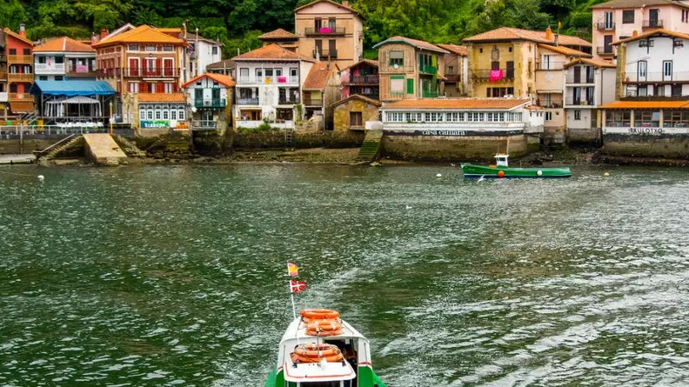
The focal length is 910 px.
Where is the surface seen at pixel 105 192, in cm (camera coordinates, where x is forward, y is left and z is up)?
(5985, 1557, 7)

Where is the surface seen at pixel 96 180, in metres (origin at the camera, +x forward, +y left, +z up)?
(67.48, 18.26, 0.97)

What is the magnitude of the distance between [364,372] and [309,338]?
1442 mm

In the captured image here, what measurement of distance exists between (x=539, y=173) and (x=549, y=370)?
1851 inches

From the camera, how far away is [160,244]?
41127 mm

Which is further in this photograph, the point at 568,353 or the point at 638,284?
the point at 638,284

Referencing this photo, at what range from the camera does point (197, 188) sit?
62.4m

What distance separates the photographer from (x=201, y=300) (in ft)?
101

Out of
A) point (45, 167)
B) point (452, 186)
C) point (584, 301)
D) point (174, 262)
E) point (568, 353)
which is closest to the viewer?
point (568, 353)

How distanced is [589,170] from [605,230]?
104 feet

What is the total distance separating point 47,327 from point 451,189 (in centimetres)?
3797

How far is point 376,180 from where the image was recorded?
220 ft

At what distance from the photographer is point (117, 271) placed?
116 ft

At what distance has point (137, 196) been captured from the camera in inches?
2281

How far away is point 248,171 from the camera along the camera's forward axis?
7429 centimetres

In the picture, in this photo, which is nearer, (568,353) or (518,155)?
(568,353)

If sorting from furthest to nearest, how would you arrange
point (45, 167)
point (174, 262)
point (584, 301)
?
point (45, 167), point (174, 262), point (584, 301)

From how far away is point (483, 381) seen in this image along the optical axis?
22.5m

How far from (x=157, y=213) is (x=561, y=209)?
22.6m

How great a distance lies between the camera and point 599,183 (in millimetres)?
63695

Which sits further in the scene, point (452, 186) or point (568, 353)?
point (452, 186)

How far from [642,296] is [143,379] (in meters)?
17.0

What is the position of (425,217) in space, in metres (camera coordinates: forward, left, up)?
(47.88, -4.31, -1.29)
